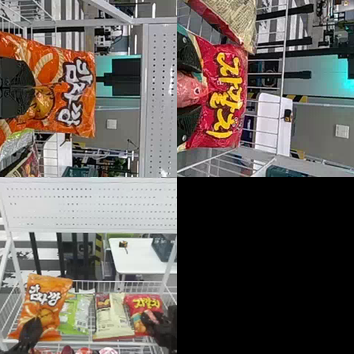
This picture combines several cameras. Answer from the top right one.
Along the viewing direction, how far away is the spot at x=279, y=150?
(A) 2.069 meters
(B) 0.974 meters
(B)
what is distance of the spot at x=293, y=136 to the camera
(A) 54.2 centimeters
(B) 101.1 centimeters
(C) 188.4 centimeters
(C)
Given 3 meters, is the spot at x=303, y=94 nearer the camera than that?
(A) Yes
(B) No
(A)
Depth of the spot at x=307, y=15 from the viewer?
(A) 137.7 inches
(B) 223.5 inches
(B)
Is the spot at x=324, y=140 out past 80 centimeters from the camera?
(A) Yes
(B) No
(A)
